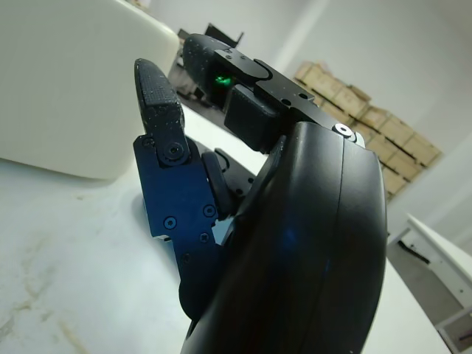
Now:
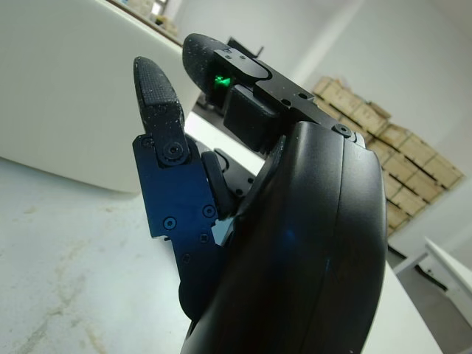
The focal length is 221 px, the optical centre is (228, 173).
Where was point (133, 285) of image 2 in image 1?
[111, 273]
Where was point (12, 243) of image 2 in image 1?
out of view
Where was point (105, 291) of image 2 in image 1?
[79, 282]
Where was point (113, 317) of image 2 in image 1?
[90, 308]
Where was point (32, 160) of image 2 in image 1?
out of view
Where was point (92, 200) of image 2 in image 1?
[61, 188]
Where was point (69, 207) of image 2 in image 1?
[35, 196]
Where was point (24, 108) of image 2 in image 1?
out of view
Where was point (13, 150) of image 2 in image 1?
out of view
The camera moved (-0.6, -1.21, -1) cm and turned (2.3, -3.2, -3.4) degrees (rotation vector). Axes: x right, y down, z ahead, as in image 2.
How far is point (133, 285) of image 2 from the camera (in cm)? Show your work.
Same point in image 1: (111, 273)
Lens distortion: small
Corrected for the turn = (111, 273) rotated by (-2.3, 3.2, 3.4) degrees = (119, 274)
Parallax in x = 119 − 133 = -14 px
Pixels from centre = 119 − 228 = -109 px
Depth = (focal length × move right − pixels from centre × move ahead) / parallax = (221 × (-0.6) − (-109) × (-1)) / (-14) = (-132.6 − 109) / (-14) = -241.6 / (-14) = 17.3 cm
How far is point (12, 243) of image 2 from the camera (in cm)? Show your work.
Same point in image 1: out of view, so can't triangulate
Estimated depth ≈ 14.0 cm
